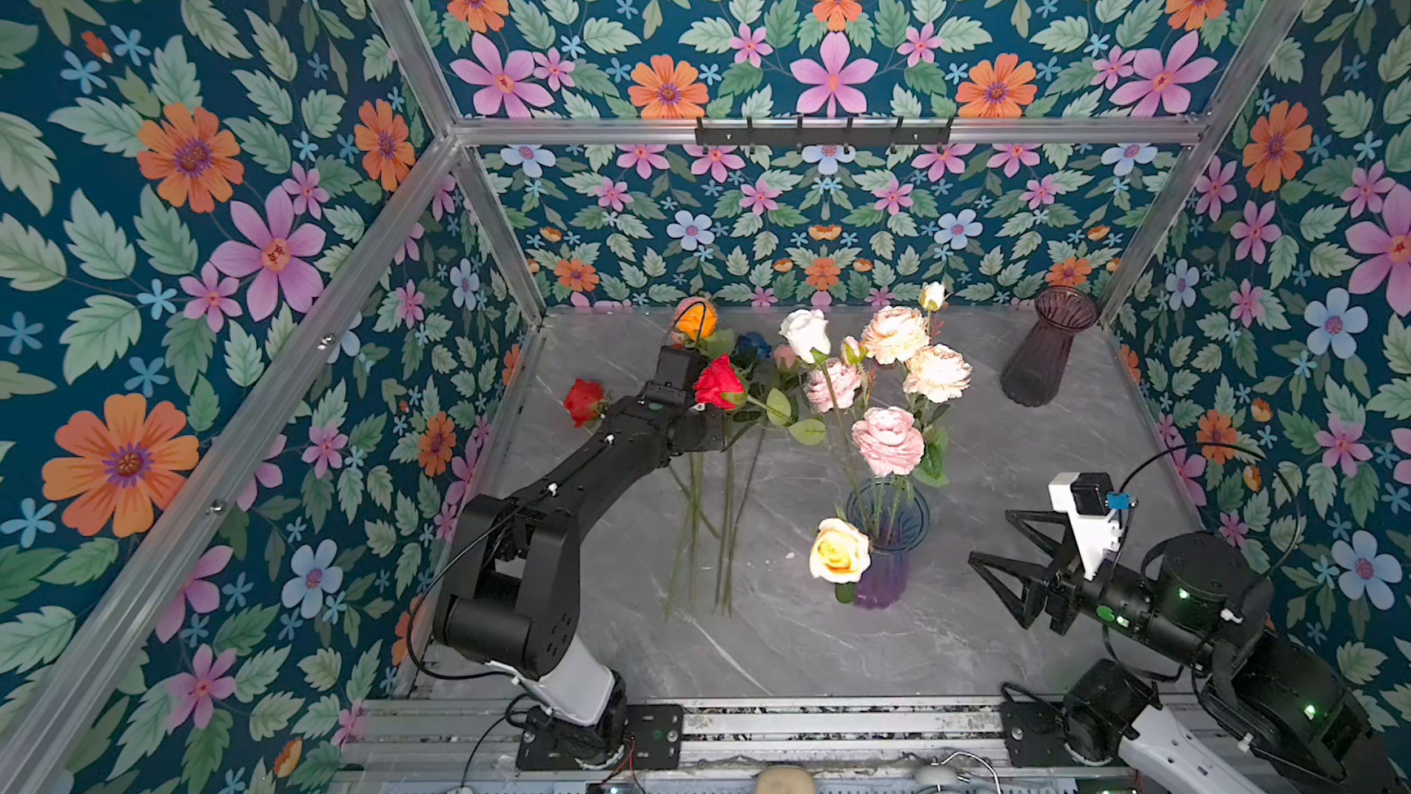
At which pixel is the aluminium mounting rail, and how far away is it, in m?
(928, 733), 0.767 m
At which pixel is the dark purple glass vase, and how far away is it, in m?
(1033, 375), 1.078 m
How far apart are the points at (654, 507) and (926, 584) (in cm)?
43.6
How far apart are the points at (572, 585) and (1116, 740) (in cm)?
59.0
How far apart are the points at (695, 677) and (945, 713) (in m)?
0.332
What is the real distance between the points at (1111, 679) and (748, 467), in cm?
57.0
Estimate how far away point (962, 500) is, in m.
0.964
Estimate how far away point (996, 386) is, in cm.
110.4
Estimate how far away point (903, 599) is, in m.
0.858
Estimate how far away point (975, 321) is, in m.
1.216
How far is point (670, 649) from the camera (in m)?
0.823
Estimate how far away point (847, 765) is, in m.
0.739
